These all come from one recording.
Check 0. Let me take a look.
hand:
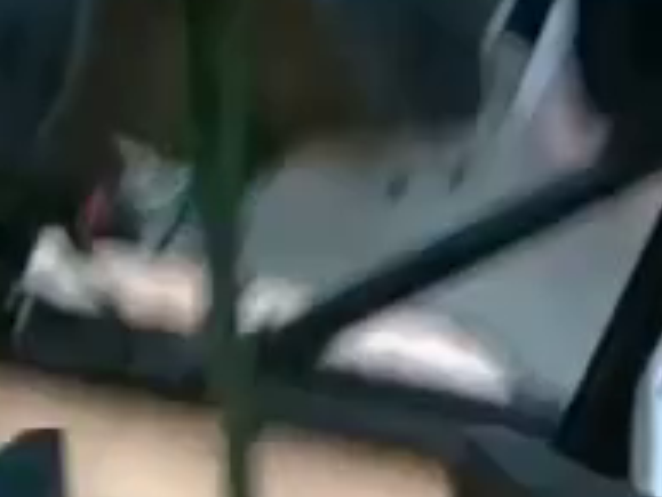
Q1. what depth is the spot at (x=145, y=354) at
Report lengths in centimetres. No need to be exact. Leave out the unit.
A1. 60

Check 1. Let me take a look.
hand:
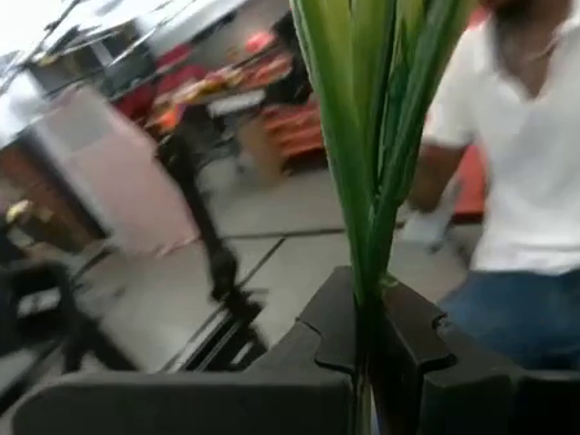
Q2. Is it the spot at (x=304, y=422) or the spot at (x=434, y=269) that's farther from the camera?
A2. spot at (x=434, y=269)

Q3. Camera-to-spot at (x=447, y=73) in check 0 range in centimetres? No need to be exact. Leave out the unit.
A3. 14

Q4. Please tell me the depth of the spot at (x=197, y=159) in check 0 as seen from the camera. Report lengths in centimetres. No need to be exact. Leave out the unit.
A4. 12

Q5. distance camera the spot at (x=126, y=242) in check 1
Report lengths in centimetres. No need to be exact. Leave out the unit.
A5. 463

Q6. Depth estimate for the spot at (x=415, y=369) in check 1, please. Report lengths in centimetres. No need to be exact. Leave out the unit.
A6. 6

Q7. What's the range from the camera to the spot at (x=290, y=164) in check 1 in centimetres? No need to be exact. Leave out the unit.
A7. 441

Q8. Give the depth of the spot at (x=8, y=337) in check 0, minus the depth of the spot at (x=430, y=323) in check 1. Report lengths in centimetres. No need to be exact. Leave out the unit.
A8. 51

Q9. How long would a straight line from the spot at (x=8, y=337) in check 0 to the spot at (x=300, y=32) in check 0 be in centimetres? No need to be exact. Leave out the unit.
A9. 50

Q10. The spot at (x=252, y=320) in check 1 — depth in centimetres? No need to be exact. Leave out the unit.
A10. 90

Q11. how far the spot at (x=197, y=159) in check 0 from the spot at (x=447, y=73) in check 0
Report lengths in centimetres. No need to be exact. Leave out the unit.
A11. 4

